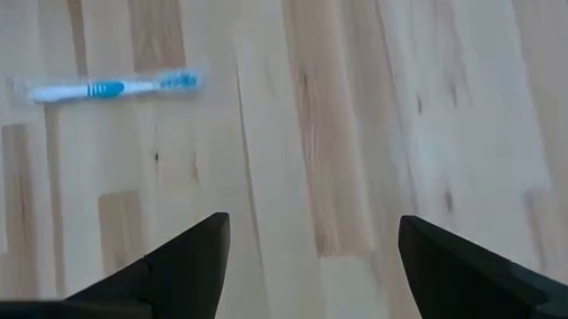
How far is the spot at (436, 177) from where the picture was taken?
a) 19.3 inches b) 6.0 inches c) 34.7 inches d) 10.7 inches
d) 10.7 inches
How far is the spot at (511, 224) from where the picture was taken?
a) 2.4 inches b) 21.6 inches c) 10.3 inches d) 5.0 inches
c) 10.3 inches
How far is the spot at (394, 194) from where the picture was taken?
a) 10.8 inches b) 5.3 inches
a) 10.8 inches
How far is the spot at (350, 103) from where the picture was taken?
a) 50.4 inches b) 106.6 inches c) 11.3 inches d) 23.9 inches
c) 11.3 inches
How far is the spot at (119, 22) from where the picture was taken?
a) 12.5 inches b) 19.2 inches
a) 12.5 inches
How far is the spot at (506, 245) from where the picture was taken?
a) 17.6 inches b) 10.3 inches
b) 10.3 inches
Using depth, how far is the spot at (436, 177) from the spot at (511, 224)?
a) 2.5 inches b) 3.8 inches
a) 2.5 inches
The spot at (90, 93) — depth?
a) 49.6 inches b) 100.6 inches c) 12.0 inches d) 24.4 inches
c) 12.0 inches
